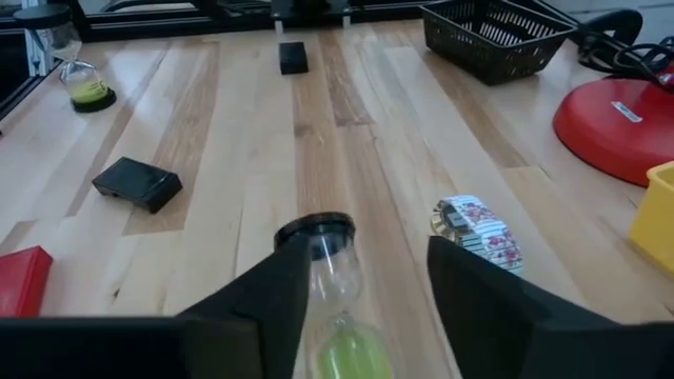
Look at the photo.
Q1. Aligning with the sand timer at pixel x=45, y=20. Lateral correction? Vertical correction, in millimeters? Count right and up as positive.
A1. [-290, 96]

Q2. How far left or right of the fingertips is the black block at pixel x=291, y=51, in millimeters? Use signs: + is right.
A2. -74

Q3. Tell me which way, left or right, the TCP should go for the yellow tray at pixel x=651, y=232.
A3. right

Q4. Relative to the hand, does the red block at pixel x=24, y=264 fall on the left or right?
A4. left

Q5. Up or down in my own frame, to aim at the red block at pixel x=24, y=264?
A5. down

Q6. Along the approach axis only, how far from the fingertips to the yellow tray at pixel x=651, y=232, in millimeters?
A6. 105

